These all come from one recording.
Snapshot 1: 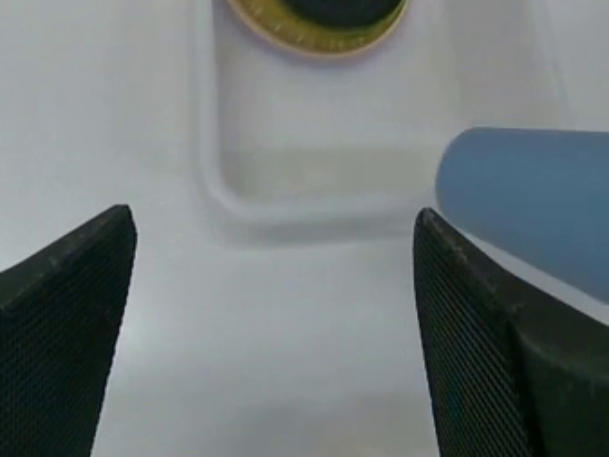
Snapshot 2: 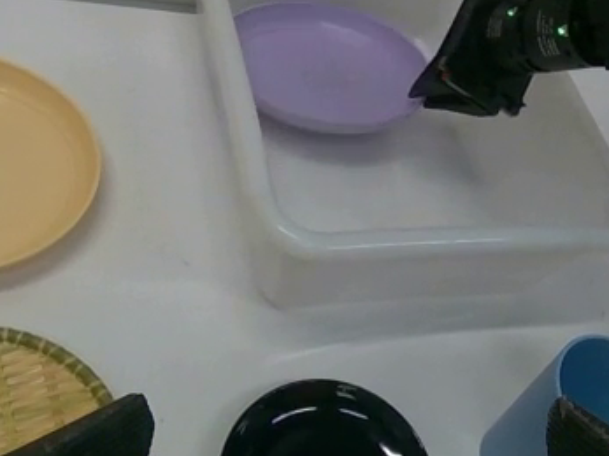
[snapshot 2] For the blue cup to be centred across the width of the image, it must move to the left.
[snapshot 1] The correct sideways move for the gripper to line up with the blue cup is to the right.
